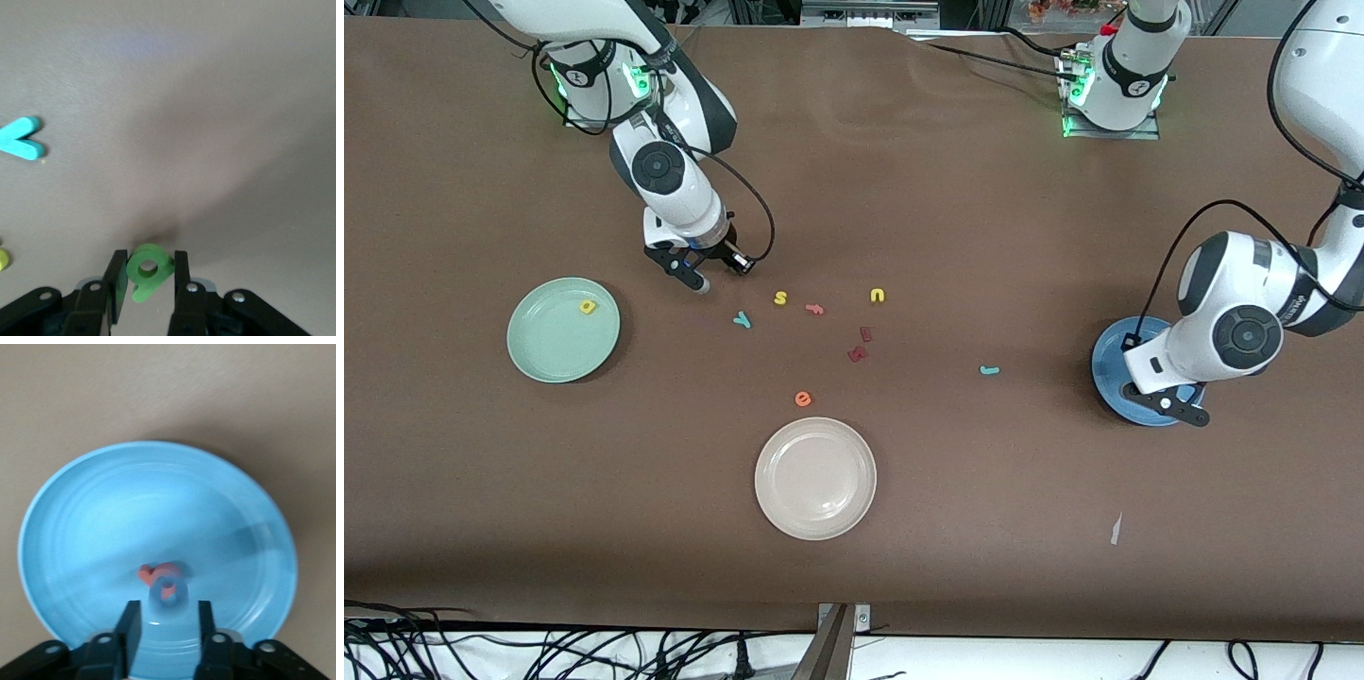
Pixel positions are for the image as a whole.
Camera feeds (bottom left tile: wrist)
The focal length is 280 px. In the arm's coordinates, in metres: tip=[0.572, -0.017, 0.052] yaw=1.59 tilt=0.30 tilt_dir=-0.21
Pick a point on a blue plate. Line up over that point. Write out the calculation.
Blue plate: at (62, 516)
Where the gripper would land: (176, 569)
Offset right in the picture ~ -0.082 m
Offset up in the picture ~ 0.043 m
Picture right, in the arm's axes = (cos(yaw), sin(yaw)) = (cos(1.59), sin(1.59)) = (-0.019, 1.000)
Picture up, in the arm's axes = (-sin(yaw), cos(yaw)) = (-1.000, -0.019)
Move = offset right * picture right + offset up * picture up = -0.082 * (-0.019, 1.000) + 0.043 * (-1.000, -0.019) = (-0.041, -0.083) m
Goal = tip + move = (0.572, -0.017) + (-0.041, -0.083) = (0.531, -0.100) m
Length of the move = sqrt((-0.041)**2 + (-0.083)**2) = 0.093 m
Lined up to begin with (within 0.02 m)? 0.093 >= 0.02, so no
